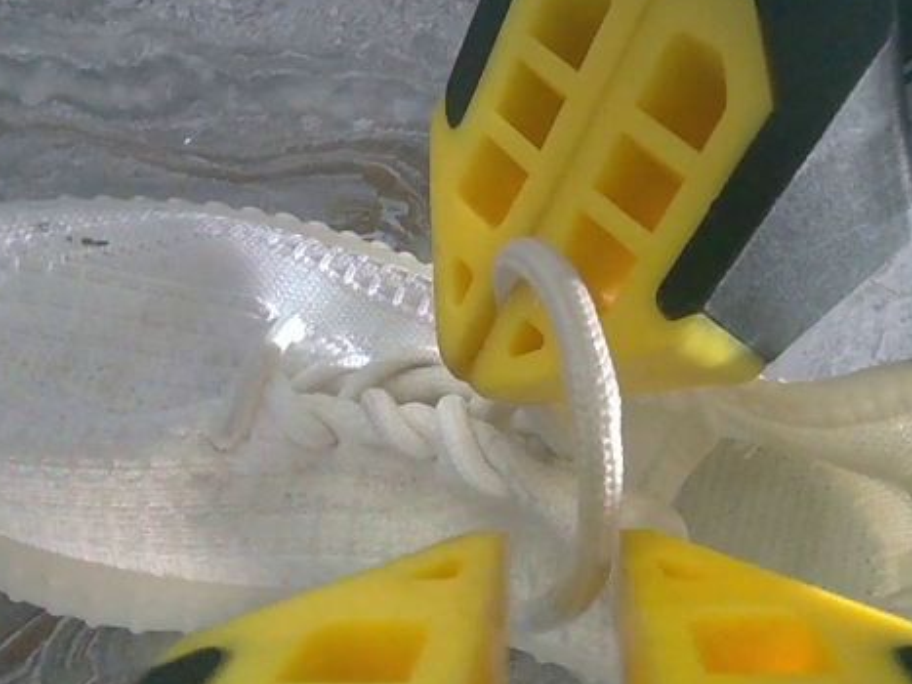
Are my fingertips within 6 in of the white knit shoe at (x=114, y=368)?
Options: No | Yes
Yes
